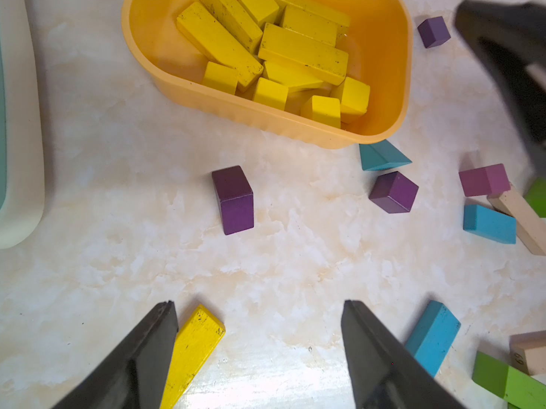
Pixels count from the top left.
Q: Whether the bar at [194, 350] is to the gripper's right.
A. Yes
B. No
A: B
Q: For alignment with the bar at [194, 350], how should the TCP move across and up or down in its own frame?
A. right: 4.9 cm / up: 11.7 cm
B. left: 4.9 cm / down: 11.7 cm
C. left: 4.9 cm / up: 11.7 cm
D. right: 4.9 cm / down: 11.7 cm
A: B
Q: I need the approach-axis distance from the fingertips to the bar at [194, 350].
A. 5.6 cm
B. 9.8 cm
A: A
